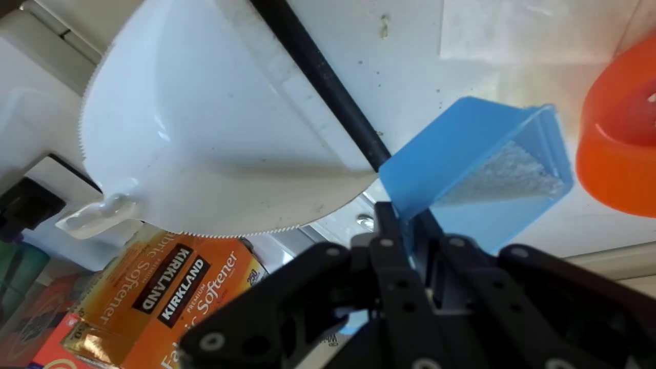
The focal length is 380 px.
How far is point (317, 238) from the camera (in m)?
0.474
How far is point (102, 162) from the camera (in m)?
0.313
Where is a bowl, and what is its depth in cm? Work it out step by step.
Position in the image: (619, 174)
Edge pixels: (616, 57), (616, 209)
Size in pixels = 209 - 57 = 152 px
Real size ~ 9.4 cm
Depth = focal length * real size / size in pixels = 380 * 9.4 / 152 = 23.5 cm
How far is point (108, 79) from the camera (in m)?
0.258
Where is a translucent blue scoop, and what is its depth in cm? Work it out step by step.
Position in the image: (435, 148)
Edge pixels: (437, 117), (527, 226)
Size in pixels = sqrt((527 - 437)**2 + (226 - 117)**2) = 141 px
Real size ~ 6.3 cm
Depth = focal length * real size / size in pixels = 380 * 6.3 / 141 = 17.0 cm
